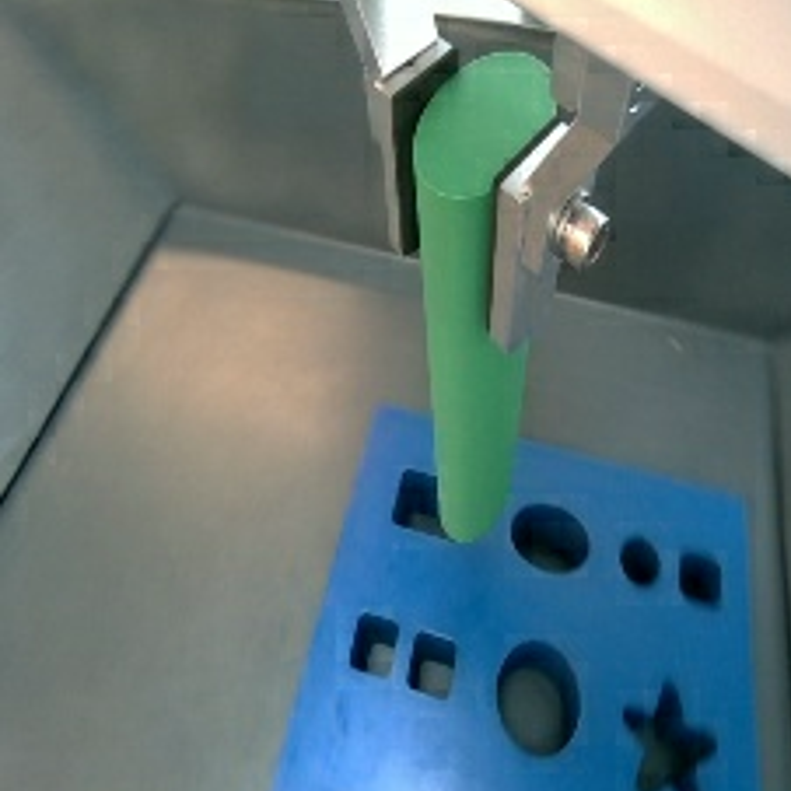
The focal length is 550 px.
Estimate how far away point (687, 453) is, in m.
0.391
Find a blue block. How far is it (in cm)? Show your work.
Position in the image: (642, 593)
Opposite edges: (320, 619), (747, 619)
Span in the image = 747 - 320 = 427 px
Real span: about 23.3 cm
Distance from the camera = focal length * real span / span in the image = 550 * 23.3 / 427 = 30.0 cm
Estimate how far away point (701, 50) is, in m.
0.067
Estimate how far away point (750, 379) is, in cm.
41.7
